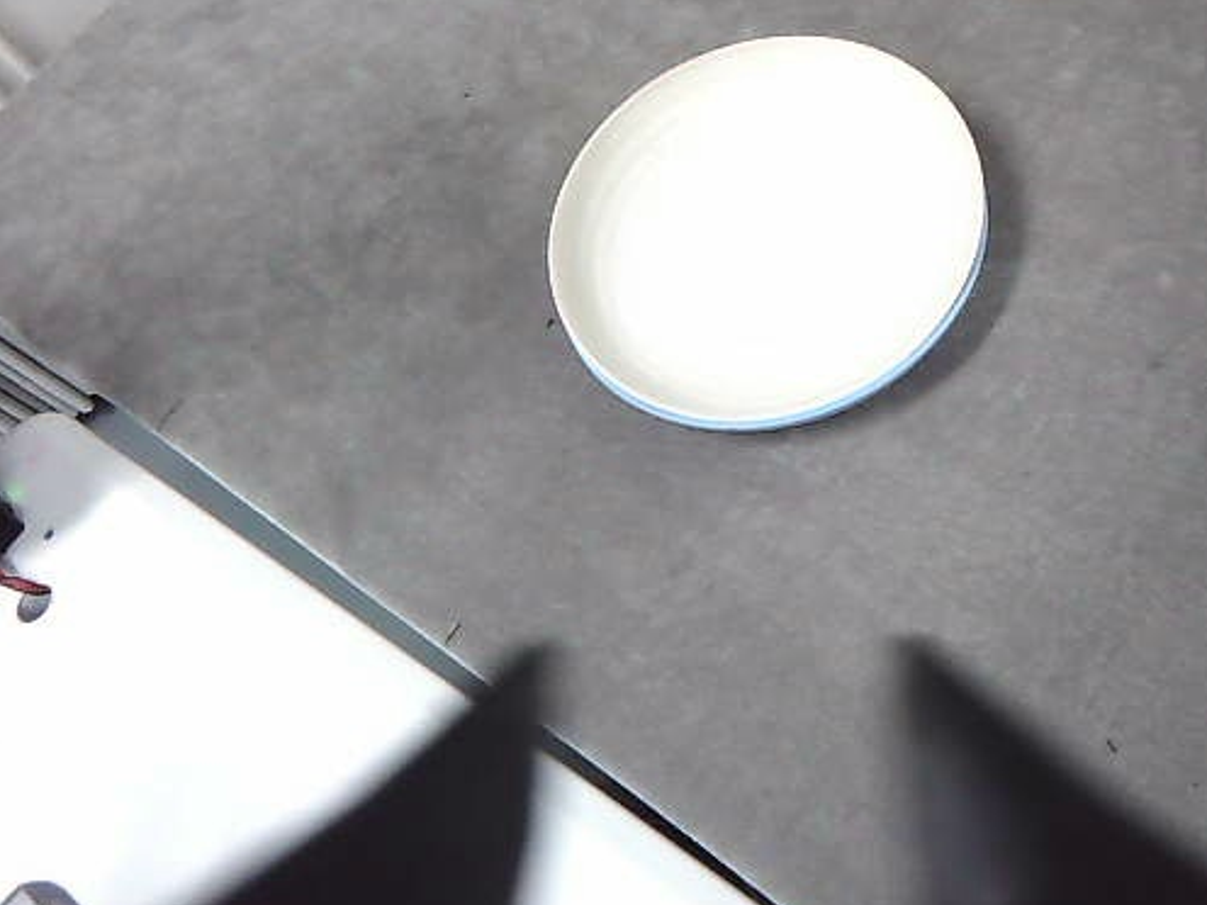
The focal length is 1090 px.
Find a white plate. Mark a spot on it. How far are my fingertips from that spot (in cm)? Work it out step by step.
Where the fingertips would meet: pixel (726, 673), depth ~ 12.3 cm
White plate: pixel (767, 217), depth ~ 52.3 cm
Ahead = object depth - fingertip depth = 52.3 - 12.3 = 40.0 cm
Right of the fingertips ~ 2.3 cm
Down from the fingertips ~ -12.2 cm
Total distance = sqrt(ahead**2 + right**2 + down**2) = sqrt(40.0**2 + 2.3**2 + (-12.2)**2) = 41.9 cm
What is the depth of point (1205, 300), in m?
0.454
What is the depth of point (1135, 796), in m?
0.376
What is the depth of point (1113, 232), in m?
0.482
